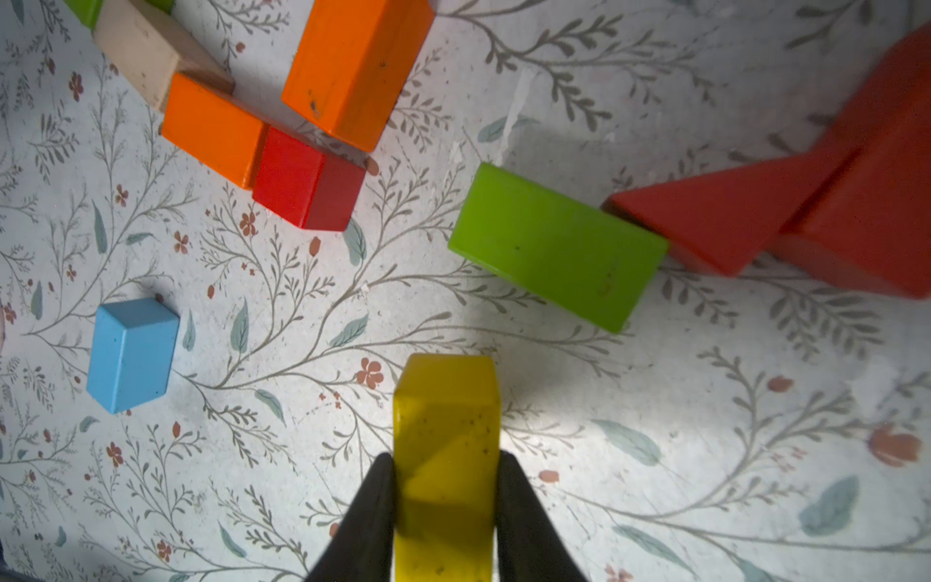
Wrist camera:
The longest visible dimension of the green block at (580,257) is 6cm.
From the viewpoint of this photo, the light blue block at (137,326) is 19cm away.
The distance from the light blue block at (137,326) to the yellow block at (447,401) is 21cm.
